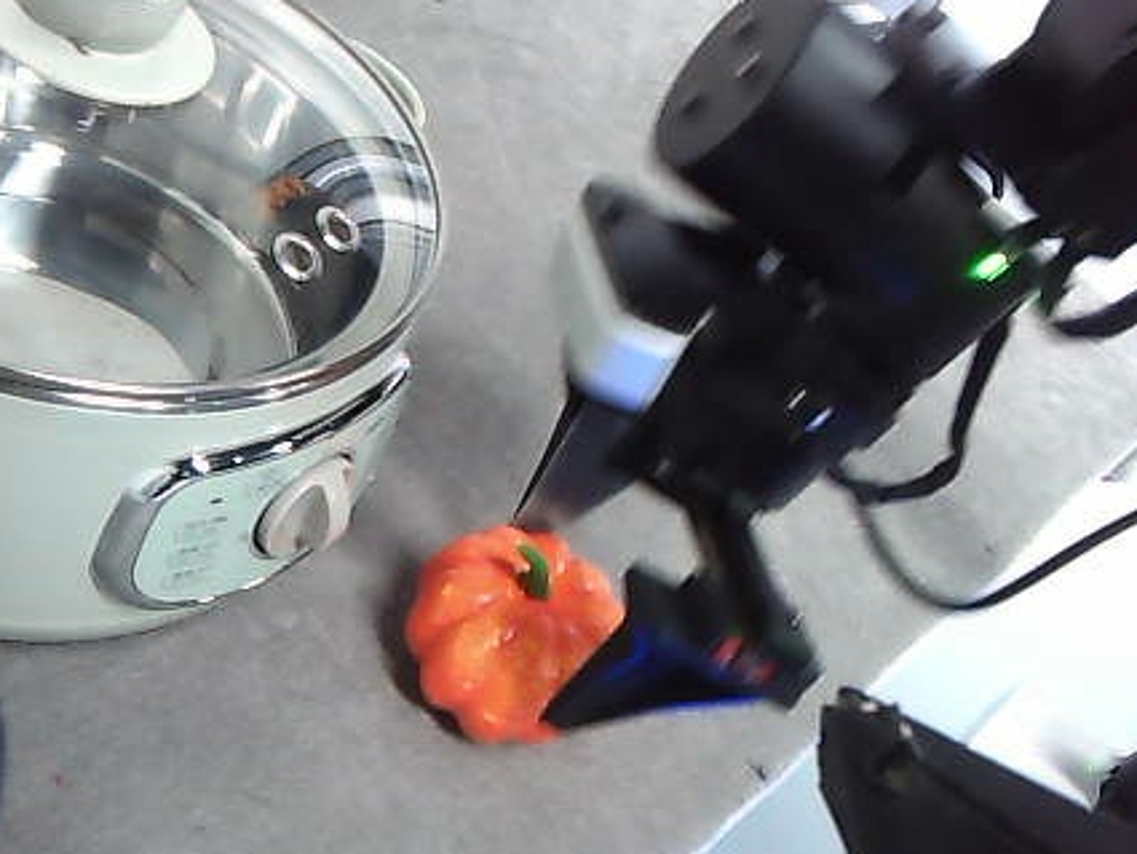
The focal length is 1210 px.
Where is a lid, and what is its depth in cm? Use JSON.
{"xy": [44, 207], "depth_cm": 48.8}
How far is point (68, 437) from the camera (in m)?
0.317
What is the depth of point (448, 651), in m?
0.430
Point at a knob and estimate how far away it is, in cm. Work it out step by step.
Position in the image: (306, 515)
Opposite edges: (269, 554), (354, 469)
Apparent span = sqrt((354 - 269)^2 + (554 - 469)^2) = 120 px
Physical span: about 3.8 cm
Distance from the camera = focal length * physical span / apparent span = 1210 * 3.8 / 120 = 38.3 cm
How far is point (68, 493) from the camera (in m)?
0.332
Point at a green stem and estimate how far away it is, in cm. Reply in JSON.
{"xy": [539, 582], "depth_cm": 44.0}
